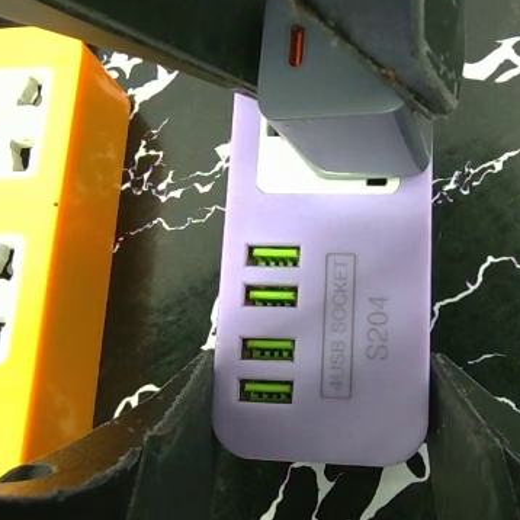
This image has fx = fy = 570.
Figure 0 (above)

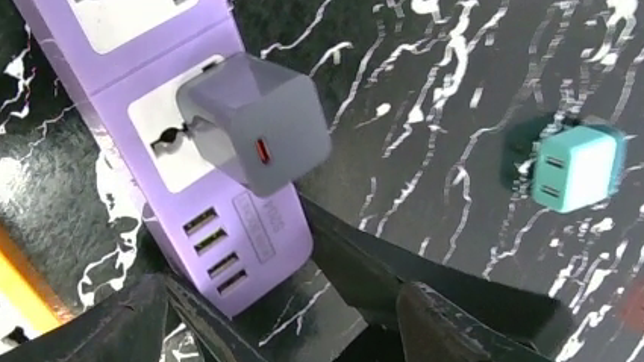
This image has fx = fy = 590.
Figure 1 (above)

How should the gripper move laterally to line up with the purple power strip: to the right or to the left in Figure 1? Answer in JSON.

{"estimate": "left"}

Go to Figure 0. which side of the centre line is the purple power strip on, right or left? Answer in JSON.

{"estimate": "right"}

